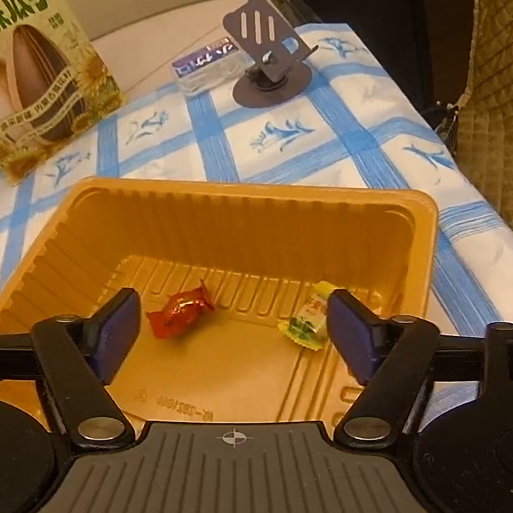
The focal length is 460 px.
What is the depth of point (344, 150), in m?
0.370
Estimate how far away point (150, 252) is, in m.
0.359
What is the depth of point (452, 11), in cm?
191.8
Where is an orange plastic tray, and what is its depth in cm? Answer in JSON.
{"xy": [259, 247], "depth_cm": 30.0}
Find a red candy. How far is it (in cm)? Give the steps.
Position in the image: (182, 307)
Edges: (152, 330), (207, 294)
Size in the image = √((207 − 152)² + (330 − 294)²) = 66 px
True size ≈ 4.5 cm
Distance = focal length × true size / size in the image = 460 × 4.5 / 66 = 31.4 cm
